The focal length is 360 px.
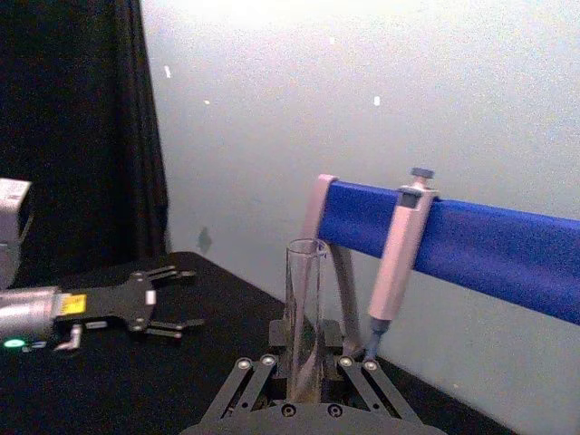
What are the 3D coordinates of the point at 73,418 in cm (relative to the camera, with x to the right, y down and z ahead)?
(-24.3, 22.8, 40.2)

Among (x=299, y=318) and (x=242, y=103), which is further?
(x=242, y=103)

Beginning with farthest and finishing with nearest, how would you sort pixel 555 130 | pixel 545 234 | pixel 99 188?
1. pixel 99 188
2. pixel 555 130
3. pixel 545 234

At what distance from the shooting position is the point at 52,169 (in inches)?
33.44

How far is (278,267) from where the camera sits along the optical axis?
68.9 cm

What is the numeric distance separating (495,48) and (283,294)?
0.510 m

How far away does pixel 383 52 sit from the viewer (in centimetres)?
45.0

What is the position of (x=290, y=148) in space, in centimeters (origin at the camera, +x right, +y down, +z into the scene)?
(0.4, -11.9, 61.0)

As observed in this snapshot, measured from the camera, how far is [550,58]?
326mm

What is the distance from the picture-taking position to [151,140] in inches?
37.77

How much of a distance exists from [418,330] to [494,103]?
0.294 metres

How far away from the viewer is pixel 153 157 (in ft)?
3.180

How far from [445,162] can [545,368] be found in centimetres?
24.3

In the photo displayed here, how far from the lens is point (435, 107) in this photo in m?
0.413

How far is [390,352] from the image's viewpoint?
516 mm

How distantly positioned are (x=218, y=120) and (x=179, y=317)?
403 mm

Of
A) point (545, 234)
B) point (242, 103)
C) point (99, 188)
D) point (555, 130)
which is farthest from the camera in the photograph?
point (99, 188)

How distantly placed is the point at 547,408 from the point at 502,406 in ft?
0.152

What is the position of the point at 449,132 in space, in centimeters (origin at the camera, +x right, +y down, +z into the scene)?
(18.4, -9.7, 40.6)

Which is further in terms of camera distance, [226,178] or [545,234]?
[226,178]

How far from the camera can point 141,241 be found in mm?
997

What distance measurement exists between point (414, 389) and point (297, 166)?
37.3cm
